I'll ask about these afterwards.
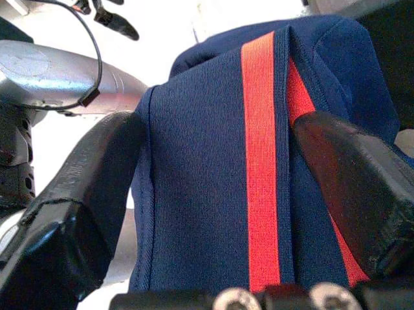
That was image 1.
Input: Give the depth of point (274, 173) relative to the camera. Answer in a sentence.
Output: Measured from the camera, point (274, 173) is 94 millimetres away.
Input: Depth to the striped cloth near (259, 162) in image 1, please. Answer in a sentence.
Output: The striped cloth near (259, 162) in image 1 is at a depth of 98 millimetres.
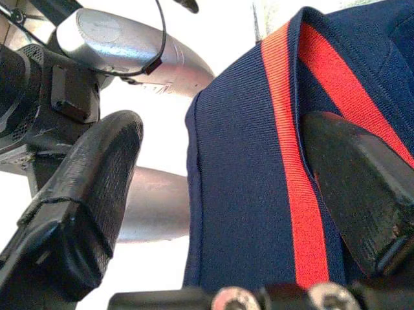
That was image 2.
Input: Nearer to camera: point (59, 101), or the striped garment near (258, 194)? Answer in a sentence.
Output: Between point (59, 101) and the striped garment near (258, 194), the one more in the foreground is the striped garment near (258, 194).
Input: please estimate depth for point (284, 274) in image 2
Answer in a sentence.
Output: In camera coordinates, point (284, 274) in image 2 has a depth of 98 millimetres.
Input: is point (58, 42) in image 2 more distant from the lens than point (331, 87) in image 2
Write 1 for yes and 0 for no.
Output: 1
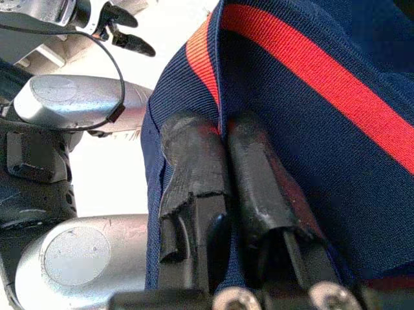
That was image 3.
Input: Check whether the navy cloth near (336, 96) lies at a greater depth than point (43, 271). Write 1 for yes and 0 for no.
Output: 0
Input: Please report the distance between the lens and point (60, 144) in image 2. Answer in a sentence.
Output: The distance between the lens and point (60, 144) in image 2 is 246 millimetres.
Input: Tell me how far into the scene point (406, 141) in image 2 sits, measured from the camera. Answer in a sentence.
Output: From where the picture was taken, point (406, 141) in image 2 is about 91 millimetres away.
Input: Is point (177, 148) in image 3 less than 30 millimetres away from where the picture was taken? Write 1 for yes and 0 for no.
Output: 0
